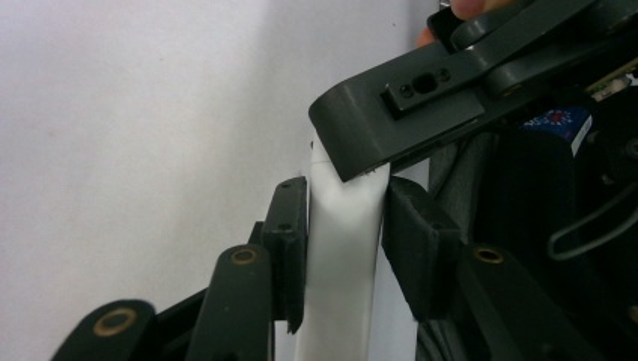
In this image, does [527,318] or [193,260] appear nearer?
[527,318]

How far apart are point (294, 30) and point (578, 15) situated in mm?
147

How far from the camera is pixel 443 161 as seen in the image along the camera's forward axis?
0.260 metres

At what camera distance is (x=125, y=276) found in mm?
137

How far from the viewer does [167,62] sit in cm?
16.3

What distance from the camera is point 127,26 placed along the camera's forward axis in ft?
0.532

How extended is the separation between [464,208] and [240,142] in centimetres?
19.0

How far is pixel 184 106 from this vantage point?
6.31 inches

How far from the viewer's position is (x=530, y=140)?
0.880 ft

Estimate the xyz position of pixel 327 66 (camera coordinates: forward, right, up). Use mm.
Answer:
(187, 6, 65)

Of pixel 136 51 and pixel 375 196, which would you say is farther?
pixel 136 51

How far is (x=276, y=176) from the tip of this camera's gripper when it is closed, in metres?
0.061

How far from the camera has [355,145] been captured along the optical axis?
82 millimetres

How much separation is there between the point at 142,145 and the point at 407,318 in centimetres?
15.5

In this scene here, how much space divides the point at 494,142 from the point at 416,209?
250mm

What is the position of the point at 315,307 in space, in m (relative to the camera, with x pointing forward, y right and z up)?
(0.088, -0.001, -0.035)

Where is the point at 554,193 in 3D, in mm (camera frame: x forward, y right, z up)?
(242, 178, -10)

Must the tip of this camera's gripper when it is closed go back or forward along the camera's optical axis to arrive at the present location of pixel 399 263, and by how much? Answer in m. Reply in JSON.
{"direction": "back", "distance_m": 0.025}

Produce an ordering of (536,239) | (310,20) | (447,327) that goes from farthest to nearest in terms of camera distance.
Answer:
(536,239) → (310,20) → (447,327)

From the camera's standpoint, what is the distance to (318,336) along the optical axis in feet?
0.291

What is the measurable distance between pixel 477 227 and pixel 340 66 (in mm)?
168

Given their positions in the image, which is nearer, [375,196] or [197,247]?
[375,196]

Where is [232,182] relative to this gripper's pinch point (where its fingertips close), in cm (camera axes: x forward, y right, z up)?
(4.6, -5.2, 0.5)

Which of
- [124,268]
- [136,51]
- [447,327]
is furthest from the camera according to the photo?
[136,51]

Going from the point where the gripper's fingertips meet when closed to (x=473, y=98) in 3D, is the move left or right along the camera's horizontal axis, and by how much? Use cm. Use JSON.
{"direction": "right", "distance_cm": 2.8}

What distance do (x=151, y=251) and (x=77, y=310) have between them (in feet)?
0.111

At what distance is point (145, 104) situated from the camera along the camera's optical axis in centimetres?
15.6
